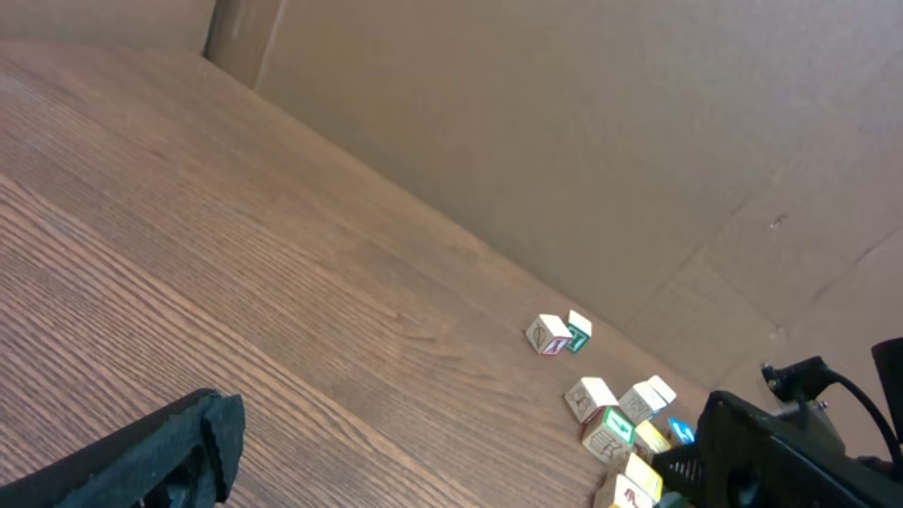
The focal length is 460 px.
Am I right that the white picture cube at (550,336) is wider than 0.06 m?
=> No.
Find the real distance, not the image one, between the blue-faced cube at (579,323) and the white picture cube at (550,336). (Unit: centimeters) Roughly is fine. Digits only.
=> 5
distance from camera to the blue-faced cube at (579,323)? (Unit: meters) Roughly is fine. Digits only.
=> 0.50
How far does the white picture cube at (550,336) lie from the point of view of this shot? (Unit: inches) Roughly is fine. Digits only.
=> 18
